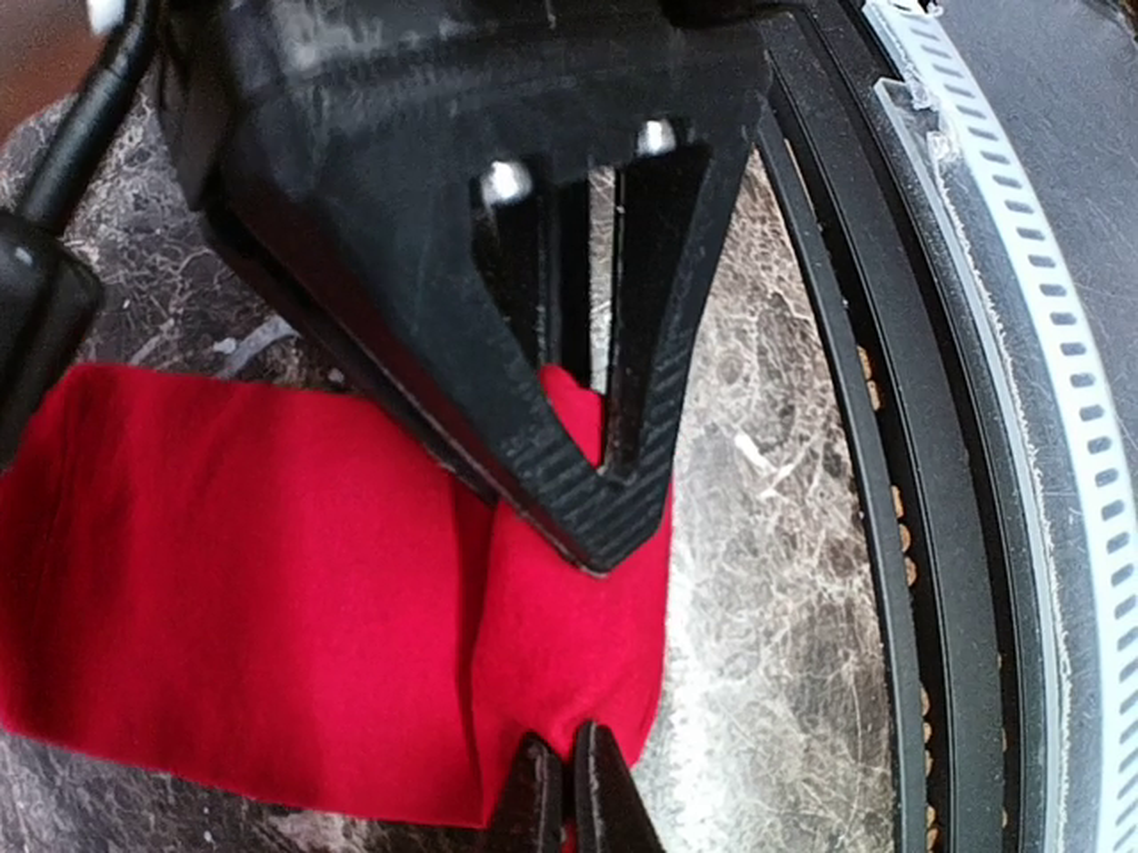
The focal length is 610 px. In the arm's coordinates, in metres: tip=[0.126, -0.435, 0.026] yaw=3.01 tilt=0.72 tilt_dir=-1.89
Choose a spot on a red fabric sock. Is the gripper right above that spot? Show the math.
Red fabric sock: pixel (258, 603)
Going straight down, the gripper lands at: (553, 729)
Offset right in the picture ≈ -0.054 m
Offset up in the picture ≈ 0.022 m
Picture right, in the arm's axes = (cos(yaw), sin(yaw)) = (cos(3.01), sin(3.01)) = (-0.991, 0.131)
Picture up, in the arm's axes = (-sin(yaw), cos(yaw)) = (-0.131, -0.991)
Move = offset right · picture right + offset up · picture up = -0.054 · (-0.991, 0.131) + 0.022 · (-0.131, -0.991) = (0.051, -0.029) m
Target = tip + move = (0.126, -0.435) + (0.051, -0.029) = (0.177, -0.464) m
Distance to move = √(0.051² + (-0.029)²) = 0.059 m
Lined up (within 0.02 m)? 0.059 ≥ 0.02, so no
